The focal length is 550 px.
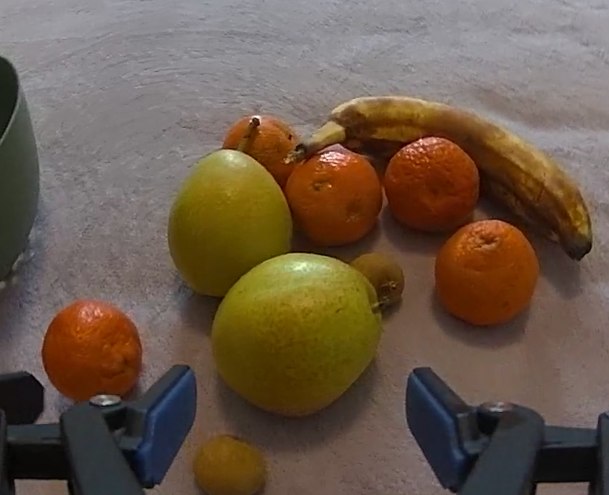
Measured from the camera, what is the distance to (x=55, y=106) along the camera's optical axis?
1.307ft

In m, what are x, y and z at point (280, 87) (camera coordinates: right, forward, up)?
(-0.016, 0.376, 0.110)

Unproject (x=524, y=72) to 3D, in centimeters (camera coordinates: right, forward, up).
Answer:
(15.6, 36.2, 12.3)

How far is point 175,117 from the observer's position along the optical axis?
36.8 cm

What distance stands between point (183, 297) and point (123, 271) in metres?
0.040

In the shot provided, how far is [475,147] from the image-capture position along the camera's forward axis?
0.927 feet

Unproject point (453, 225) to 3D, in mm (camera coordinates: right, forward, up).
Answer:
(74, 272, 11)

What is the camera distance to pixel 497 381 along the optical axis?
0.229 metres

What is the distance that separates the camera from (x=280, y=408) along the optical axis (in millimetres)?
216

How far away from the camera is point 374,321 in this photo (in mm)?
215

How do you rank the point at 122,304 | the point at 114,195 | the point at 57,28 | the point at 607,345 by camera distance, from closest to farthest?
1. the point at 607,345
2. the point at 122,304
3. the point at 114,195
4. the point at 57,28

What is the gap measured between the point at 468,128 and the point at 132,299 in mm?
197

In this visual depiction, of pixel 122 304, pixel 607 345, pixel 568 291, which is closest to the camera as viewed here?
pixel 607 345

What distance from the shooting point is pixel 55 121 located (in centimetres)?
38.6

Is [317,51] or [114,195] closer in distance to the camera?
[114,195]

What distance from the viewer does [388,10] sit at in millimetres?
433

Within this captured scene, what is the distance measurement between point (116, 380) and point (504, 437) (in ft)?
0.586

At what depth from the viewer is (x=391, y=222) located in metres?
0.292

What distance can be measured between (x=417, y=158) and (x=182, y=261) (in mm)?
121

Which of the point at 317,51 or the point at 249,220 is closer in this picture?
the point at 249,220

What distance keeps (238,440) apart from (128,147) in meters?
0.219

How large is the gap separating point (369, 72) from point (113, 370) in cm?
26.2

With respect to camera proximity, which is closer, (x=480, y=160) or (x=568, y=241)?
(x=568, y=241)
